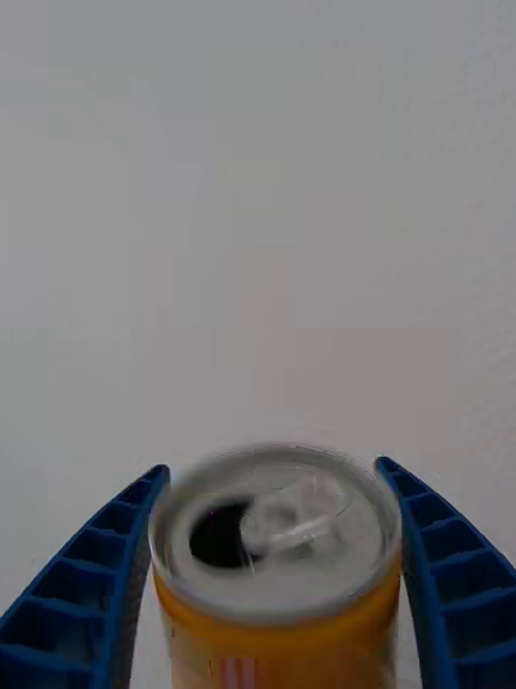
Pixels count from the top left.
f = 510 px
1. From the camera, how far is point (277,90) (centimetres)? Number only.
23.4
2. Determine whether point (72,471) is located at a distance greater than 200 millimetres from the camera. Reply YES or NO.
YES.
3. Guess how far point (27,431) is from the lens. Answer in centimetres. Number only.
36.3
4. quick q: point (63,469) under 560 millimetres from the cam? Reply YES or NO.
YES.
